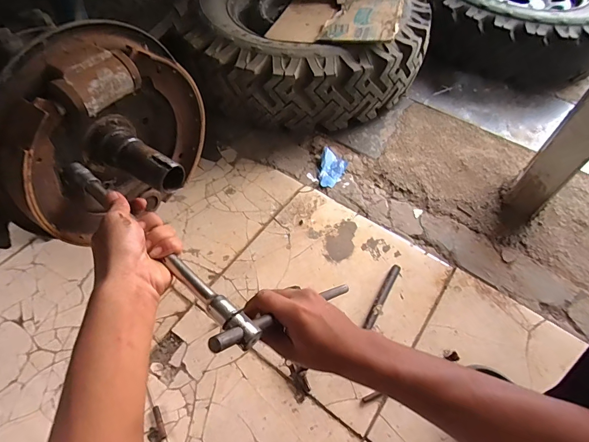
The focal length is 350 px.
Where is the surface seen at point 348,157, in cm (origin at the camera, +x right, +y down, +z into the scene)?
(14.4, -17.2, 94.4)

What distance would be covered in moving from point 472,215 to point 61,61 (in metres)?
0.833

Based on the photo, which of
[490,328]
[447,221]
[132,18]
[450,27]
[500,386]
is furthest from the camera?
[132,18]

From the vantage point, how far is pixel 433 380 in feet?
1.092

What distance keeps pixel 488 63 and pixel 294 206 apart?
0.771m

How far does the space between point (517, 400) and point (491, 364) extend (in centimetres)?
38.2

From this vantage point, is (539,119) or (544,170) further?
(539,119)

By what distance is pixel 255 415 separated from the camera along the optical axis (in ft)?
1.985

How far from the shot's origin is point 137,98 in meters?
0.449

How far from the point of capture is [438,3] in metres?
1.067

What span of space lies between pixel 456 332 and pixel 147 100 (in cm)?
66.9

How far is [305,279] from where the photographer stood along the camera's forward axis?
74.0 cm

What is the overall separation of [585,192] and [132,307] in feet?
3.489

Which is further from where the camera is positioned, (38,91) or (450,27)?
(450,27)

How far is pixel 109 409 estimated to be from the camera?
0.253m

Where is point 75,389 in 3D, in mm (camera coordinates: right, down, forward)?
(-159, 122, 253)

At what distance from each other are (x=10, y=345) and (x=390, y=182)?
88.6 cm

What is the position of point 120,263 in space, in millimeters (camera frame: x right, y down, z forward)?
(-149, 36, 297)

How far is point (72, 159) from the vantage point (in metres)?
0.409

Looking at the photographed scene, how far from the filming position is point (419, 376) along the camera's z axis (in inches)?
13.26

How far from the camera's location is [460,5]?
1.040 metres

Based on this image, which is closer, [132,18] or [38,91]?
[38,91]

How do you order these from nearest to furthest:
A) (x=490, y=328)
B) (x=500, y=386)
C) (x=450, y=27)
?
(x=500, y=386), (x=490, y=328), (x=450, y=27)
